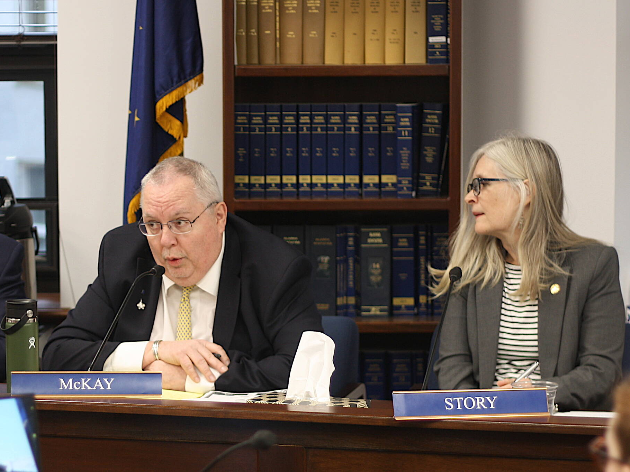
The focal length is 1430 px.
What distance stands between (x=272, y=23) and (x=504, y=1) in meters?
1.05

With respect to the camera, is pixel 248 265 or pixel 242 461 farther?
pixel 248 265

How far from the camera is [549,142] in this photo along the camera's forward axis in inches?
206

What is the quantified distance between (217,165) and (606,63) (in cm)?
217

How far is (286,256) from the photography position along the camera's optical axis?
13.9 feet

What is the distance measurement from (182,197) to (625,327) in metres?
1.28

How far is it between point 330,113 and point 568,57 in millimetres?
1072

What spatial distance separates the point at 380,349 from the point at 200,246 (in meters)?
2.09

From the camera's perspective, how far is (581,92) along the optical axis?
484 centimetres

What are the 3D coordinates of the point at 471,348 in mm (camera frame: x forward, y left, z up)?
(4091, -450, -321)

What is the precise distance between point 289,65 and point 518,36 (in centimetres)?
96

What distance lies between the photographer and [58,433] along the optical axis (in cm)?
275

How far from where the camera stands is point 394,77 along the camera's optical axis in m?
6.12

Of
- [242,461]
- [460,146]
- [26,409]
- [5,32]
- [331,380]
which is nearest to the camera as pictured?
[26,409]

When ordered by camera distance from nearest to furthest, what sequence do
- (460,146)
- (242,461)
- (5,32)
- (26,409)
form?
(26,409) < (242,461) < (460,146) < (5,32)

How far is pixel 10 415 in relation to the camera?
1.89m

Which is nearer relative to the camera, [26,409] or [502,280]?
[26,409]

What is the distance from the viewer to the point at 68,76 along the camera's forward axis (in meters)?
6.17

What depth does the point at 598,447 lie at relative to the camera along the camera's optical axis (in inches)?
51.0

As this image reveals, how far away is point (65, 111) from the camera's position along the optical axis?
6195mm

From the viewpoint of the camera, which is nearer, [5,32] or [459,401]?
[459,401]

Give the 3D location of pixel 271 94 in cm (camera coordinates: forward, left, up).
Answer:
(620, 19, 61)

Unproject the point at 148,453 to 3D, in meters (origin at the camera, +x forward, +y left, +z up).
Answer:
(2.68, 0.31, -0.41)
